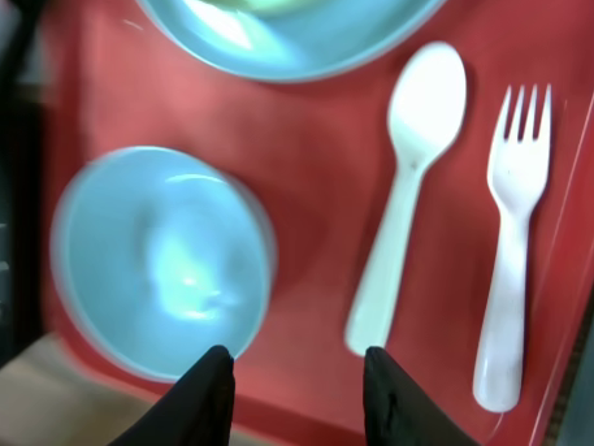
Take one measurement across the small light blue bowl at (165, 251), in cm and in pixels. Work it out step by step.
Actual size ≈ 11.8 cm
Edge pixels: (125, 368), (195, 158)
Size in pixels = sqrt((195 - 125)^2 + (368 - 158)^2) = 221 px
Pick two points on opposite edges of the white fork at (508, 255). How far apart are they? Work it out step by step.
Actual size ≈ 13.5 cm
Edge pixels: (493, 411), (521, 139)
Size in pixels = sqrt((521 - 493)^2 + (411 - 139)^2) = 273 px
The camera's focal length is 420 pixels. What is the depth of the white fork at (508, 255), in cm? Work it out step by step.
Depth = focal length * actual size / size in pixels = 420 * 13.5 / 273 = 20.8 cm
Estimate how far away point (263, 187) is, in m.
0.234
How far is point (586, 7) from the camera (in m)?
0.180
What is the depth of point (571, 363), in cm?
19.5
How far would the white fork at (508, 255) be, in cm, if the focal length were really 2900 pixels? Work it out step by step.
Depth = focal length * actual size / size in pixels = 2900 * 13.5 / 273 = 143.4 cm
